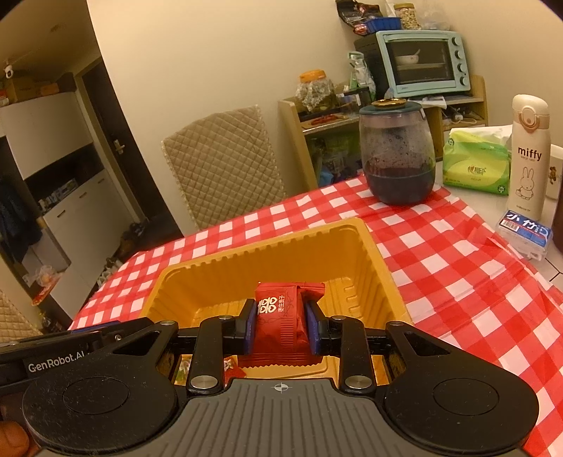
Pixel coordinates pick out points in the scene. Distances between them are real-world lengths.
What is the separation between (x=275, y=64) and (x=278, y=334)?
124.7cm

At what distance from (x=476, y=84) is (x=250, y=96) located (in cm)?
106.9

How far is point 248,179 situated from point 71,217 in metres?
1.91

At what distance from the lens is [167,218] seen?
2.89 meters

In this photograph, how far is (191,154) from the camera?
98.4 centimetres

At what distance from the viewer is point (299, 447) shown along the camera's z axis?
0.04 metres

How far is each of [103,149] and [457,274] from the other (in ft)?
10.70

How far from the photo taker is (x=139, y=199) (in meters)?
2.90

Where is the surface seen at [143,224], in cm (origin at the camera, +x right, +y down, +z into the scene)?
(-165.1, -21.9, 285.9)

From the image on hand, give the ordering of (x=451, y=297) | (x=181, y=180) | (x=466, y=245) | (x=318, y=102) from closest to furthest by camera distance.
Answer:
(x=451, y=297), (x=466, y=245), (x=318, y=102), (x=181, y=180)

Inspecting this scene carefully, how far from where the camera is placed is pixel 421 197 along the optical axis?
14.81 inches

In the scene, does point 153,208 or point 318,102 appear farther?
point 153,208

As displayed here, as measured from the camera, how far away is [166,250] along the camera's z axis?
530 mm

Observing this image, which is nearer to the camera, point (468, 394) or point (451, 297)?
point (468, 394)

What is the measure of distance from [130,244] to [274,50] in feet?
7.71

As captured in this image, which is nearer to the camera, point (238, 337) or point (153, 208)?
point (238, 337)

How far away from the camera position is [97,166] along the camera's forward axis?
2.38 m

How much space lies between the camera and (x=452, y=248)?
0.29 metres

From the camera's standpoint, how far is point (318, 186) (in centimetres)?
101.8

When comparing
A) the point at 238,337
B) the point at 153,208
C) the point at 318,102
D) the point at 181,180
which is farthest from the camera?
the point at 153,208

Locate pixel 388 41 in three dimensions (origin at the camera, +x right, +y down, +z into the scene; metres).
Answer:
(0.416, -0.779, 0.727)

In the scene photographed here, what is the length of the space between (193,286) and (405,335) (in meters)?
0.31

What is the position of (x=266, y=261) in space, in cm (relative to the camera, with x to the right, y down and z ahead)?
(-1.7, 2.2, 31.7)
